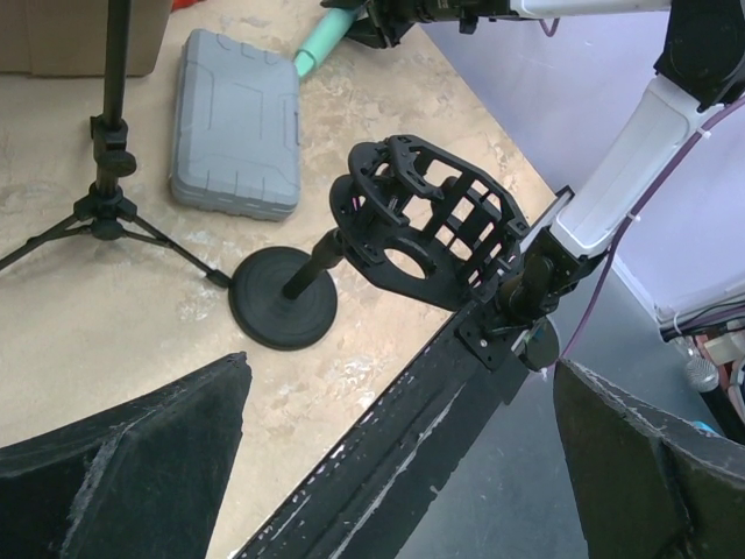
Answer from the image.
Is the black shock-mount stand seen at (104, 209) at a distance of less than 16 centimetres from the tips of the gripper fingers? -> no
